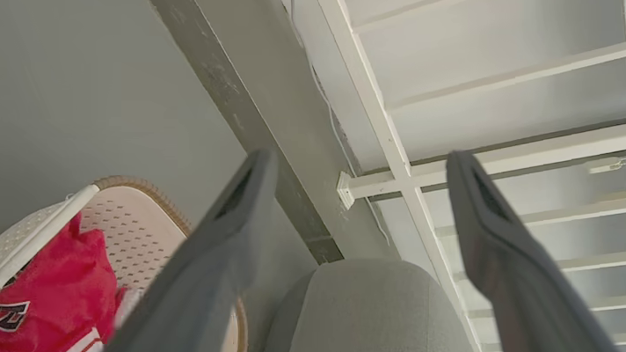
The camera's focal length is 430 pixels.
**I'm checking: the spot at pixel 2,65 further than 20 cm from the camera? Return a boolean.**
True

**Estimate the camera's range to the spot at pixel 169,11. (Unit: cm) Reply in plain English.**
Relative to the camera, the spot at pixel 169,11 sits at a depth of 70.0 cm.

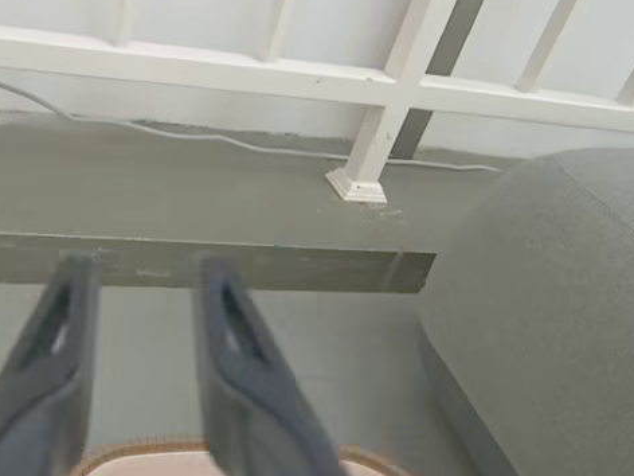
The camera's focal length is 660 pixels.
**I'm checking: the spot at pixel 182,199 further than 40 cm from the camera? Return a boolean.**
True

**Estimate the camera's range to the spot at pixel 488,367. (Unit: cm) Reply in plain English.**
Relative to the camera, the spot at pixel 488,367 sits at a depth of 67.0 cm.

